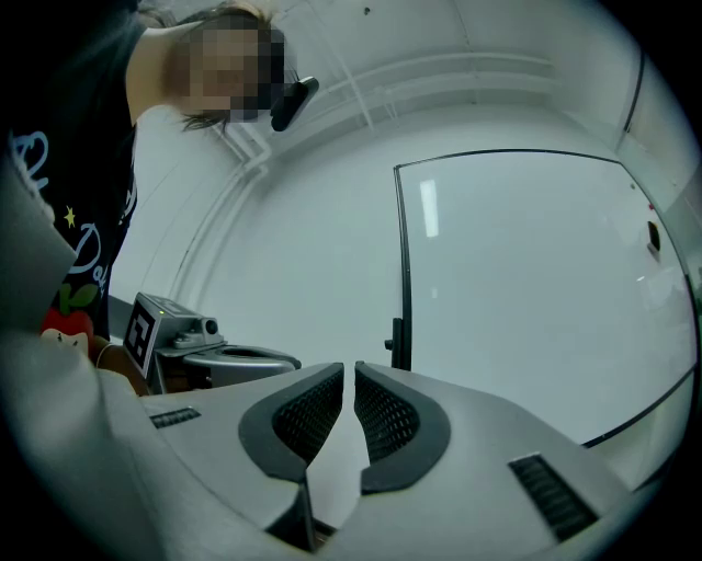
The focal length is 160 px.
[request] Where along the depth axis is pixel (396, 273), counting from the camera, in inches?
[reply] 28.3
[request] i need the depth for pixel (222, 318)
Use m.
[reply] 1.129
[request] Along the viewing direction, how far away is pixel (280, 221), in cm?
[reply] 130.3
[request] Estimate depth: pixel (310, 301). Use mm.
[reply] 852
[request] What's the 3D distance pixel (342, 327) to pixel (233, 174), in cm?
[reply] 185.5
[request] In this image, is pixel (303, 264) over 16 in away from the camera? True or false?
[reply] True.
